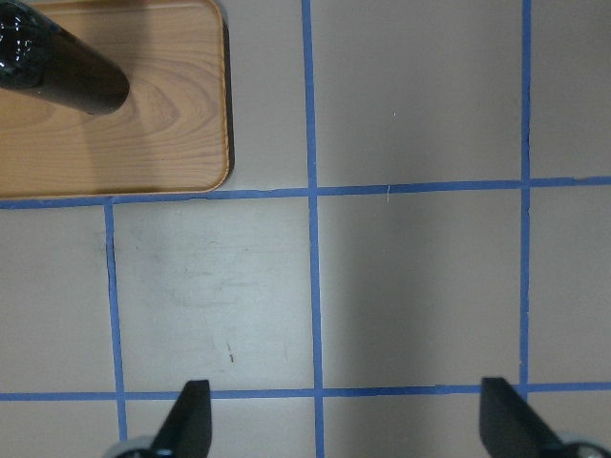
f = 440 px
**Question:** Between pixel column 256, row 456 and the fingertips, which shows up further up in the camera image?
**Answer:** the fingertips

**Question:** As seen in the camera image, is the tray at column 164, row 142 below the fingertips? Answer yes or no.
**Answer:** no

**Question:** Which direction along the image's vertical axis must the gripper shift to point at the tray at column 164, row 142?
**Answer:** up

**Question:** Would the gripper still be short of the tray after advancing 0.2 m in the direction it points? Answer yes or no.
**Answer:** yes

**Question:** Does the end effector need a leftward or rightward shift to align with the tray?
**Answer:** left

